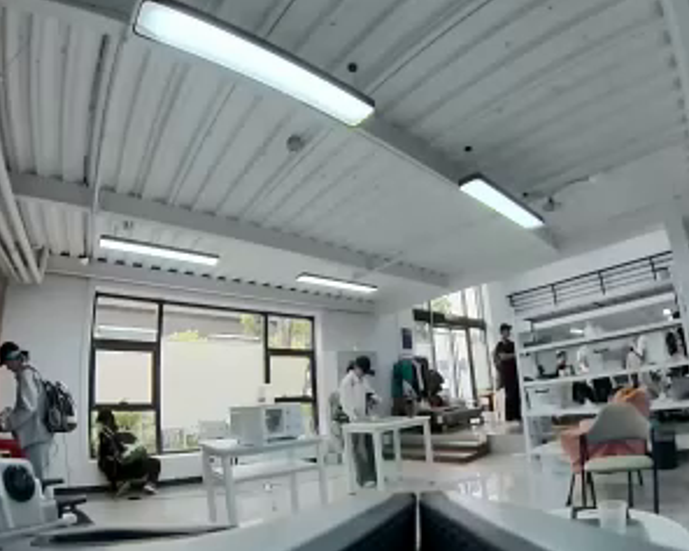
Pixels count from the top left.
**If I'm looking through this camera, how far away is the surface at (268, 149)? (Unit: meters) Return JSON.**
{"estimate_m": 2.769}

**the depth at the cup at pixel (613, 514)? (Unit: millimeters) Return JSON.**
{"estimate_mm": 506}

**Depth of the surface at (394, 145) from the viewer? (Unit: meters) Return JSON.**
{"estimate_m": 2.413}

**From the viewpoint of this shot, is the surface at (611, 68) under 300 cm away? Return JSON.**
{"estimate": true}

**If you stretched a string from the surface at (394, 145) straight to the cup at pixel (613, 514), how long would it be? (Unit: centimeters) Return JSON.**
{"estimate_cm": 239.8}

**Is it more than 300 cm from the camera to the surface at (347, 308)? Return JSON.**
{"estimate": true}

